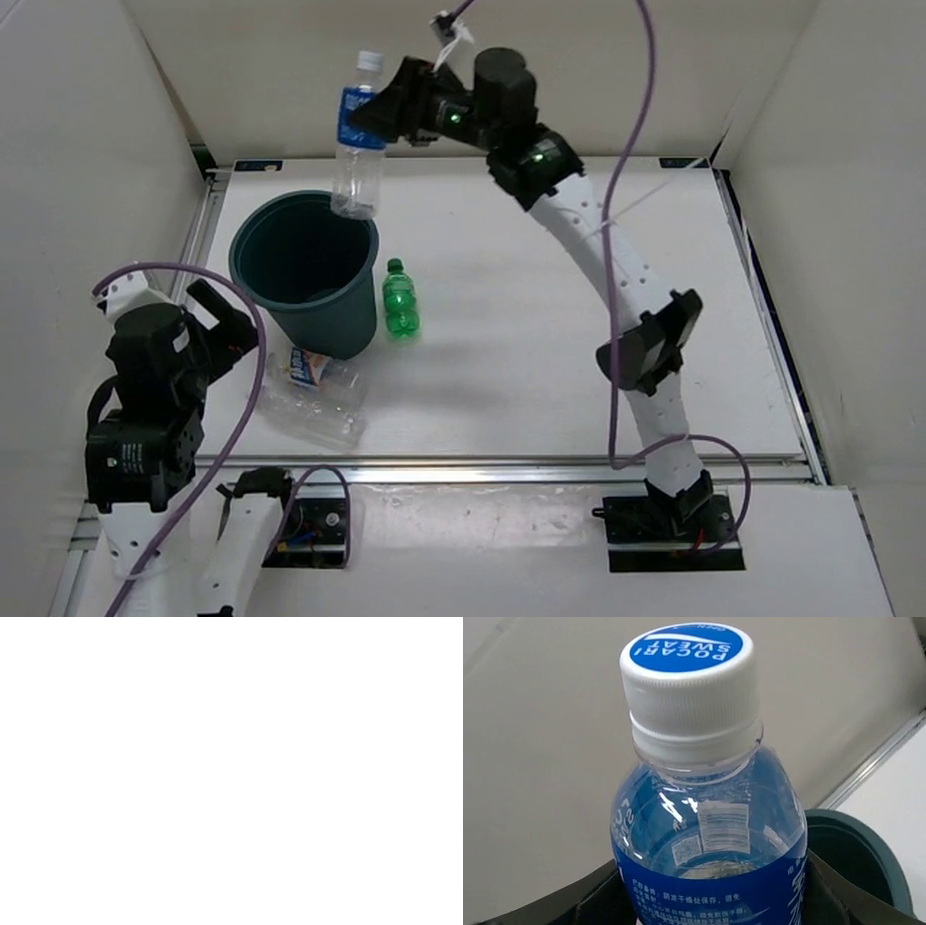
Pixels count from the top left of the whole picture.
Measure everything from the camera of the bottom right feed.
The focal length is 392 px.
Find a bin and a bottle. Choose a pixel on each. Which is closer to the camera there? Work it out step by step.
Bin: pixel (872, 861), depth ≈ 33.5 cm
Bottle: pixel (713, 898), depth ≈ 10.0 cm
Comparison: 10.0 < 33.5
Closer: bottle
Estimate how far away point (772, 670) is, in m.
0.60
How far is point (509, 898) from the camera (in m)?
0.66
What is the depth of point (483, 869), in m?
0.61
